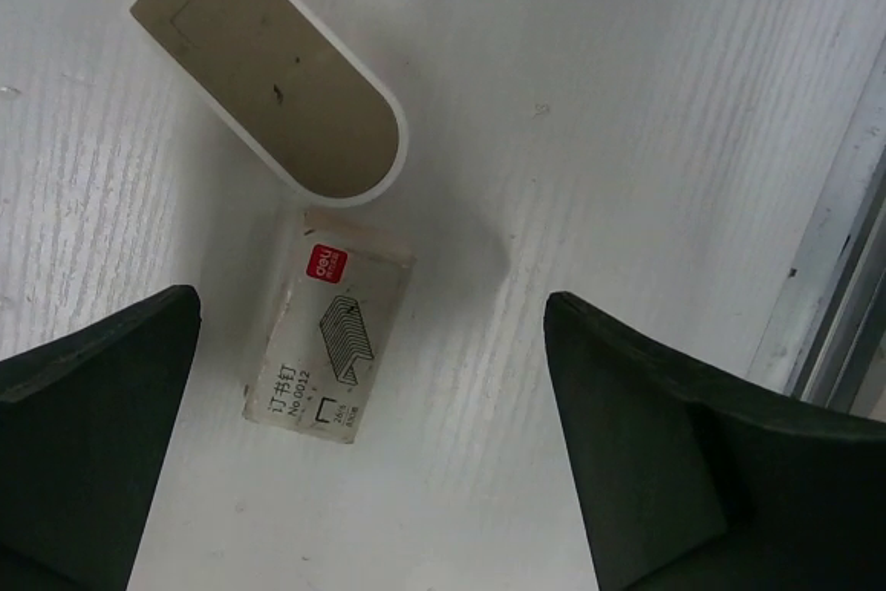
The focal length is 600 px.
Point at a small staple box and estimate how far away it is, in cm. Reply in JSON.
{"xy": [328, 328], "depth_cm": 14.7}
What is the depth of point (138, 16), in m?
0.113
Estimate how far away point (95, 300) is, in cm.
15.3
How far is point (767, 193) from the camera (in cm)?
17.4
